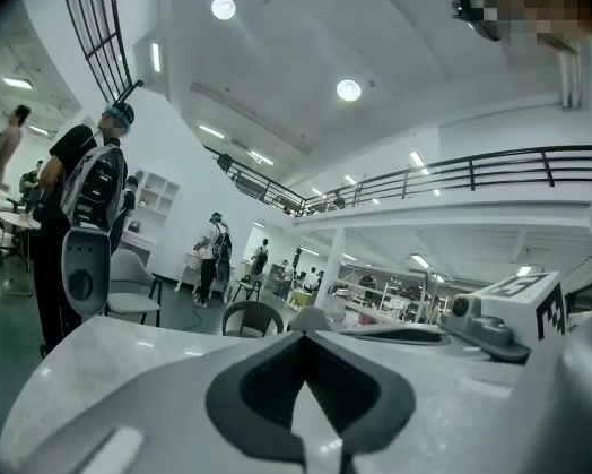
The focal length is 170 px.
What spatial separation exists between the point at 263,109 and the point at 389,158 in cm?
437.5

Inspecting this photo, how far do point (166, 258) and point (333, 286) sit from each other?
11.081 feet

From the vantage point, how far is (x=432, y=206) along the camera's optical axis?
2079 millimetres

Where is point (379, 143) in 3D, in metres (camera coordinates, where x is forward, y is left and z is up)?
(3.721, -2.020, 2.349)

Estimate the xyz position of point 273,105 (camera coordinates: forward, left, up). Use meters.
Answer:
(4.776, 0.723, 4.192)

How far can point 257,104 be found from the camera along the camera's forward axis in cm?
486.2

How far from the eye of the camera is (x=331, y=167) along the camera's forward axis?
5.395 m

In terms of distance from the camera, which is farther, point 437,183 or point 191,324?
point 437,183

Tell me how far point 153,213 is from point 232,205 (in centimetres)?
152.3

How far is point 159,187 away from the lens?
8.600 feet

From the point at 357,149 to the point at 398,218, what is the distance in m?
2.748

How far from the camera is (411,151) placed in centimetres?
427.5

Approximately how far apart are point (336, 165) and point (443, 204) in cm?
381.4

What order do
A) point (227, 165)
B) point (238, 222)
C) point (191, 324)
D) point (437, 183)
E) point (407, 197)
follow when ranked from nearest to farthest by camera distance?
point (191, 324), point (437, 183), point (407, 197), point (238, 222), point (227, 165)

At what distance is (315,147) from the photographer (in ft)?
19.921

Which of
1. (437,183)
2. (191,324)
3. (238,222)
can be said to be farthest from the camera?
(238,222)

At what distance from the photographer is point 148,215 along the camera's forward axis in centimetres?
252.9

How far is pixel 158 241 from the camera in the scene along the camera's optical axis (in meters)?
2.621

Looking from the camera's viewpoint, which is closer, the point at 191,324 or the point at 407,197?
the point at 191,324

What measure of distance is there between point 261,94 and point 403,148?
458.8 cm

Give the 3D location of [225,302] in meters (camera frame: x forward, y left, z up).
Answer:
(3.011, 1.357, -1.237)

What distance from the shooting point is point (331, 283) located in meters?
3.551

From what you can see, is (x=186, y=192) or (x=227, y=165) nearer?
(x=186, y=192)
